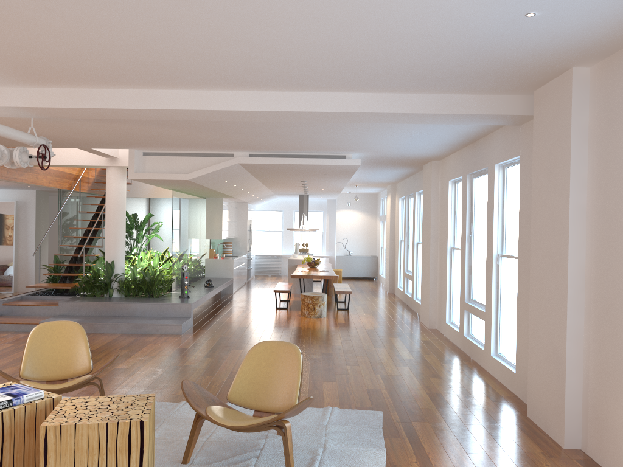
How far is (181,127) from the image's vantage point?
6.10m

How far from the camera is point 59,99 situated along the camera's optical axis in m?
4.79

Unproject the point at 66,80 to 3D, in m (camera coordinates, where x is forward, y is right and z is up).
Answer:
(4.53, -2.06, 1.29)

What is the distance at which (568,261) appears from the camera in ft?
13.0

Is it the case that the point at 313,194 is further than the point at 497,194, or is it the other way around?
the point at 313,194

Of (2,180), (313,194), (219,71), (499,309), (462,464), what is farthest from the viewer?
(313,194)

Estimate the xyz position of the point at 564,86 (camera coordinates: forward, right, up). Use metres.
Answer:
(4.05, 1.90, 1.10)

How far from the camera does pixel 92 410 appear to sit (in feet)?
10.2

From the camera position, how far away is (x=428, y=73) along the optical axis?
13.6 ft

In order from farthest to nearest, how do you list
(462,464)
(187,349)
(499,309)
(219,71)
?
(187,349), (499,309), (219,71), (462,464)

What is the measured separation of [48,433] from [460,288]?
5.60 metres

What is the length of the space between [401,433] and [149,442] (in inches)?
79.3

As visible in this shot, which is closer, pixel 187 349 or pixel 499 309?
pixel 499 309

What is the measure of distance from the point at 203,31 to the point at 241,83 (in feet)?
3.90

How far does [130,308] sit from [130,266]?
71.6 inches

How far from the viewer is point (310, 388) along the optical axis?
5362 mm

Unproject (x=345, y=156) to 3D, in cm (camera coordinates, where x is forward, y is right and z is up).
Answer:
(809, 51, 115)

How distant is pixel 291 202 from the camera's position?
1786 centimetres

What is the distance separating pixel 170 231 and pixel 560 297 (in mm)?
10842

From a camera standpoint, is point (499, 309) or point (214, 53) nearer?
point (214, 53)

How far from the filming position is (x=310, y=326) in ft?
28.6

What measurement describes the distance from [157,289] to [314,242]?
9355 millimetres

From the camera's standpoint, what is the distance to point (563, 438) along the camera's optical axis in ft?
13.0
